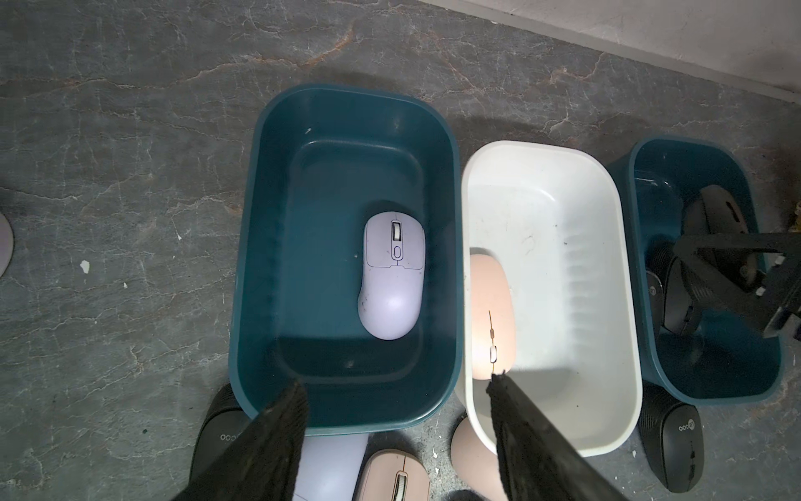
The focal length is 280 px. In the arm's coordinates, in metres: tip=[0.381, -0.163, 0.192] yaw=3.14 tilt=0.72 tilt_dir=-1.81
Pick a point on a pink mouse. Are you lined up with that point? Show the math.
Pink mouse: pixel (494, 320)
Going straight down, the gripper lands at: (363, 340)
Error right in the picture ~ 0.119 m
Error up in the picture ~ 0.016 m
Picture right, in the arm's axes = (cos(yaw), sin(yaw)) = (cos(3.14), sin(3.14)) = (-1.000, 0.002)
Picture up, in the arm's axes = (-sin(yaw), cos(yaw)) = (-0.002, -1.000)
Move = error right * picture right + error up * picture up = 0.119 * (-1.000, 0.002) + 0.016 * (-0.002, -1.000) = (-0.119, -0.016) m
Goal = tip + move = (0.381, -0.163) + (-0.119, -0.016) = (0.262, -0.179) m
Distance to move = sqrt((-0.119)**2 + (-0.016)**2) = 0.120 m
Lined up (within 0.02 m)? 0.120 >= 0.02, so no
